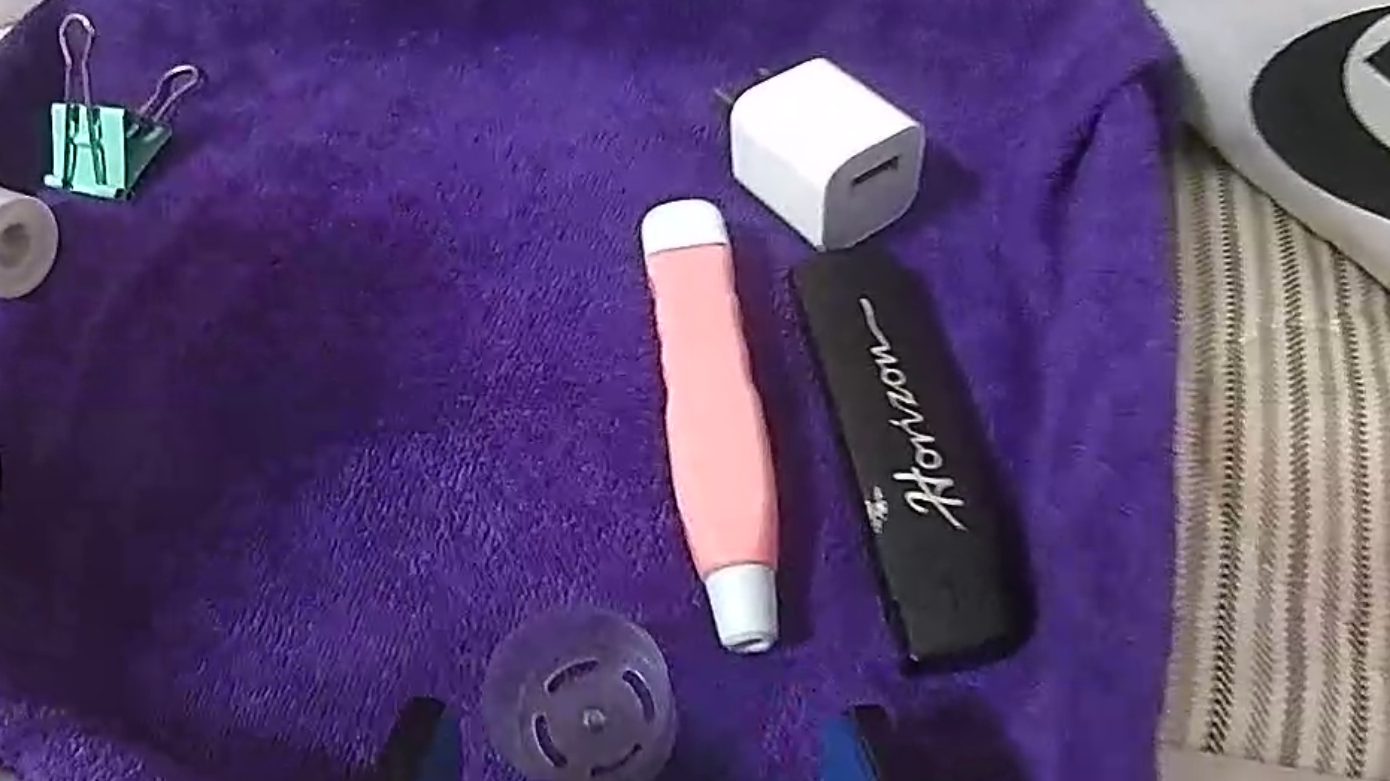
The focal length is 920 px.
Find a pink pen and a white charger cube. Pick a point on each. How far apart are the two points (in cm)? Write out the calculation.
Pink pen: pixel (720, 463), depth ≈ 14.8 cm
White charger cube: pixel (829, 153), depth ≈ 15.9 cm
Gap across the image ≈ 6.2 cm
Depth gap = 15.9 - 14.8 = 1.1 cm
Straight-line distance = √(gap across the image² + depth gap²) = √(6.2² + 1.1²) = 6.3 cm
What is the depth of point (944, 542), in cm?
13.7
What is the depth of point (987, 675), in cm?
13.5
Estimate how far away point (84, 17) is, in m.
0.23
